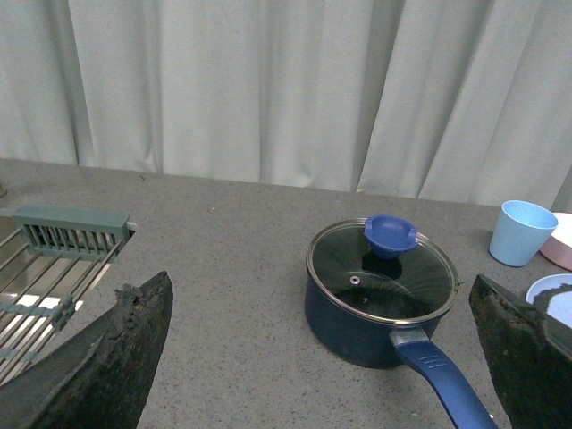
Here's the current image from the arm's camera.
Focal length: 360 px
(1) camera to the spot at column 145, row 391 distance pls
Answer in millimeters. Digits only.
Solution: 85
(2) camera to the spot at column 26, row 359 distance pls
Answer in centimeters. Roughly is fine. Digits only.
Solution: 43
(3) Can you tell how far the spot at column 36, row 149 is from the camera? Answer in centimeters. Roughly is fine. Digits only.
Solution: 76
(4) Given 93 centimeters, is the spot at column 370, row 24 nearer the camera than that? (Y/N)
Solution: Y
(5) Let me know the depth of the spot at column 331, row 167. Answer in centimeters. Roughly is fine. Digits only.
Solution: 70
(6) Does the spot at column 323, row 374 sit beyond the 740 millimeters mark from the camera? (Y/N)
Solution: N
